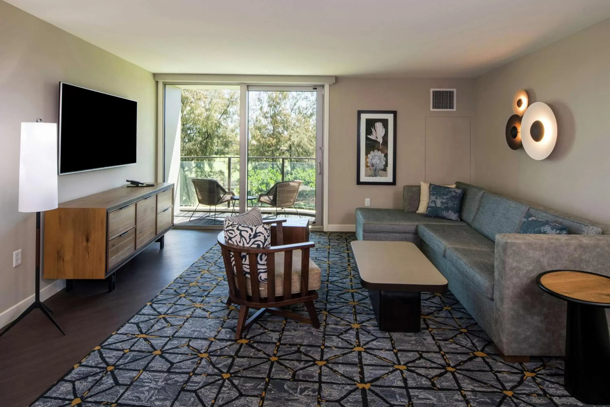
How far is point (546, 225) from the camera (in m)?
3.24
